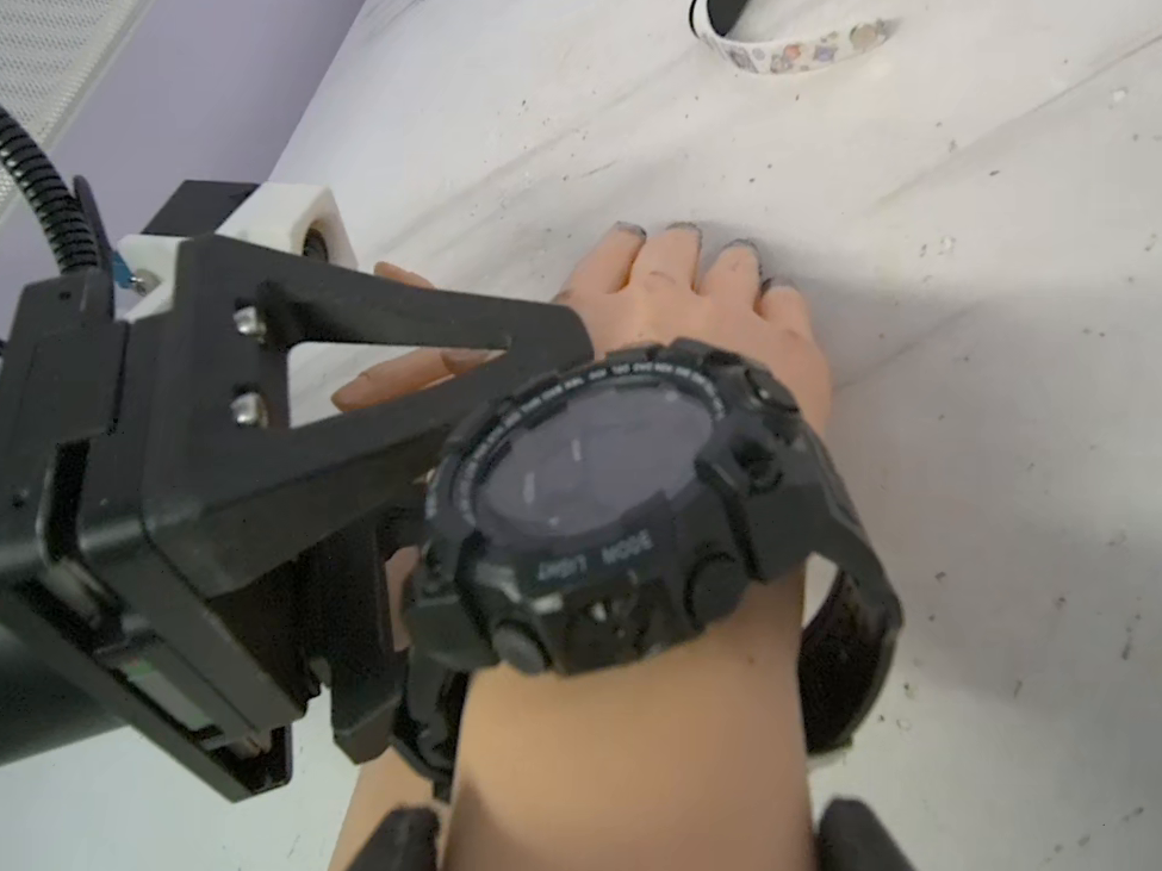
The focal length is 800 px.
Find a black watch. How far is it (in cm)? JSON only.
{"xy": [637, 490], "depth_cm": 10.1}
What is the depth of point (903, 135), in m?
0.25
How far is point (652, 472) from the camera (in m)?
0.10
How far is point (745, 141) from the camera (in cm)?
29.3
